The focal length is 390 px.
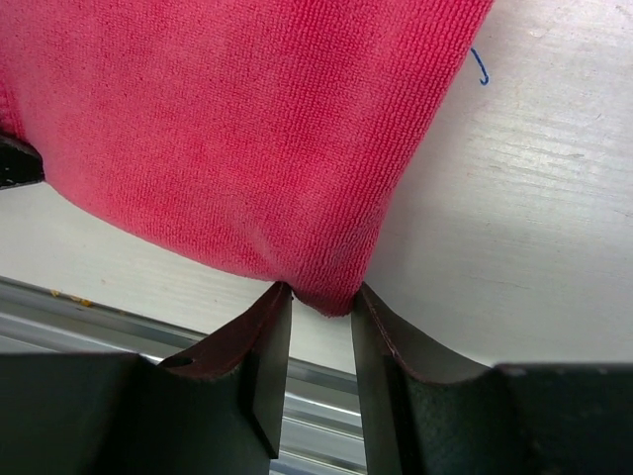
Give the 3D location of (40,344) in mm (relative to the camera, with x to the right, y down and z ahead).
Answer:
(-161, 57, 217)

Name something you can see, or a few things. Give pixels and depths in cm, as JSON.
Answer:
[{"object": "towel", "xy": [228, 130], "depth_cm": 12.2}]

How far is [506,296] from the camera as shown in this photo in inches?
5.42

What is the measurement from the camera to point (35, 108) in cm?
13.3

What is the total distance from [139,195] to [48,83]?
4.5cm

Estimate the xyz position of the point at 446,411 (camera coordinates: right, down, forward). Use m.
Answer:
(0.015, 0.020, 0.047)

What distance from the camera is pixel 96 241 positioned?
17.1 centimetres

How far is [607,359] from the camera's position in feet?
0.461

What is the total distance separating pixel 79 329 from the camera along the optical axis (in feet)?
0.668

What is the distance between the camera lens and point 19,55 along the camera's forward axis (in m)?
0.125

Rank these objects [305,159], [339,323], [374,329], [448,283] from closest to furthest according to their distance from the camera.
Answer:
[374,329]
[305,159]
[448,283]
[339,323]

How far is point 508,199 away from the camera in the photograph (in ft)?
0.397

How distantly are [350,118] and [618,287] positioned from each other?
0.104m

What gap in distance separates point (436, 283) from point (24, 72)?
0.158 meters

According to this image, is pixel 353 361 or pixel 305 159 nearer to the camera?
pixel 305 159

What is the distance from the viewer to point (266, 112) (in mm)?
116

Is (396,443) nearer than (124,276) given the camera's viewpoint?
Yes

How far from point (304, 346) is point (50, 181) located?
0.122m
